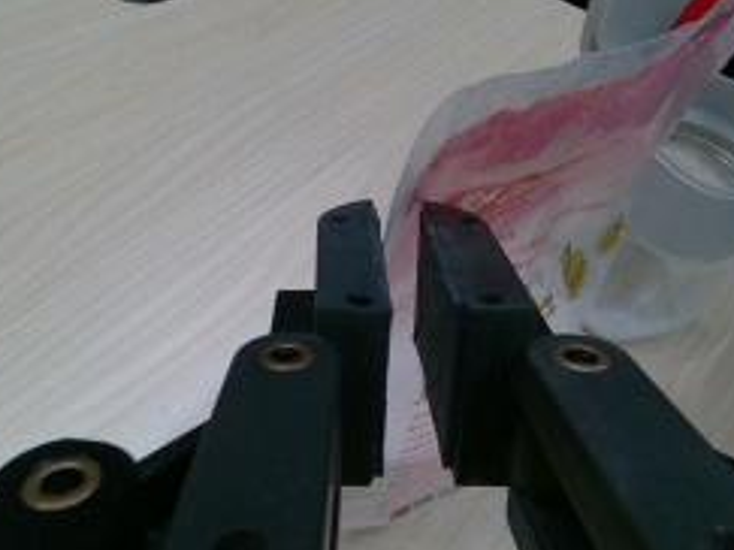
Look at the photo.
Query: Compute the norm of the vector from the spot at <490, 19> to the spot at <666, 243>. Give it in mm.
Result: 302
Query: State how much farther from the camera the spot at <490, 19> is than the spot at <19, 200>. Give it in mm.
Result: 180
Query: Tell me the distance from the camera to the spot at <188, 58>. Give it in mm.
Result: 423
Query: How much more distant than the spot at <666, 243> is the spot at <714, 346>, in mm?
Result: 59
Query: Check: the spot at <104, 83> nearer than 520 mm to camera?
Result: yes
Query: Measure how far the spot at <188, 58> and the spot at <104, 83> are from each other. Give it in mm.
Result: 58
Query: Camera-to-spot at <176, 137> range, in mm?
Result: 373
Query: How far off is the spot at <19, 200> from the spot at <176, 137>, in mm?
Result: 91
